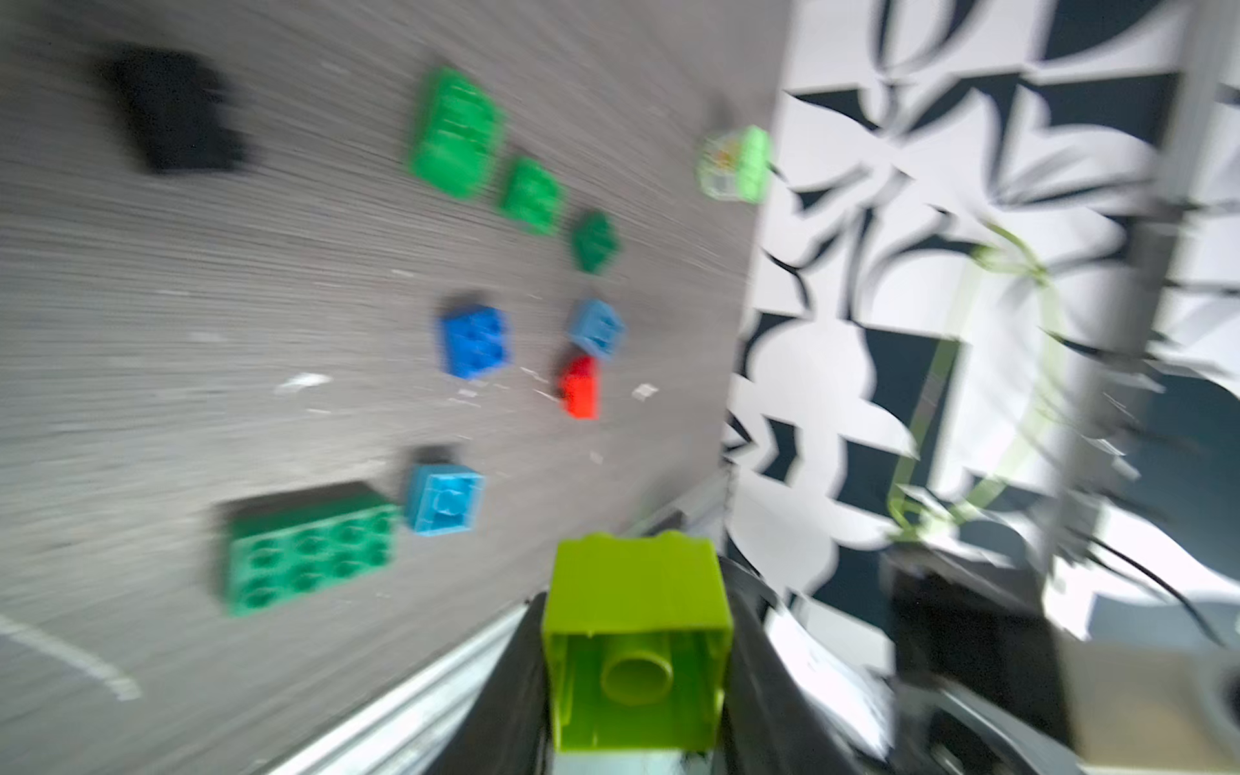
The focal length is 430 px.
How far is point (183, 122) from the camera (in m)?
0.130
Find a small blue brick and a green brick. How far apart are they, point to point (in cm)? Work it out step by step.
Small blue brick: at (445, 488), depth ≈ 24.9 cm
Green brick: at (669, 617), depth ≈ 7.1 cm
Difference across the image ≈ 11.6 cm
Depth difference = 24.9 - 7.1 = 17.8 cm
Straight-line distance = √(difference across the image² + depth difference²) = √(11.6² + 17.8²) = 21.2 cm
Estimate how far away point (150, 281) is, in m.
0.151
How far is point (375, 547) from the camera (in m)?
0.218
